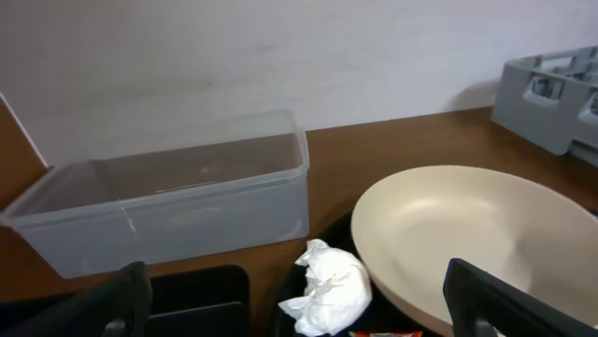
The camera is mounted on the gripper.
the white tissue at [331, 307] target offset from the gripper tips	right: 0.025 m; down: 0.132 m; forward: 0.098 m
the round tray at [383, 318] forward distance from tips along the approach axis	0.102 m
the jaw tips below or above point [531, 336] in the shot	above
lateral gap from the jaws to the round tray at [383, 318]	right: 0.071 m
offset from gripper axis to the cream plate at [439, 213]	right: 0.160 m; down: 0.126 m
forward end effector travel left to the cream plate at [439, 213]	0.219 m
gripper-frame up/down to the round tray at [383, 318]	down: 0.151 m
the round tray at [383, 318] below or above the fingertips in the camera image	below
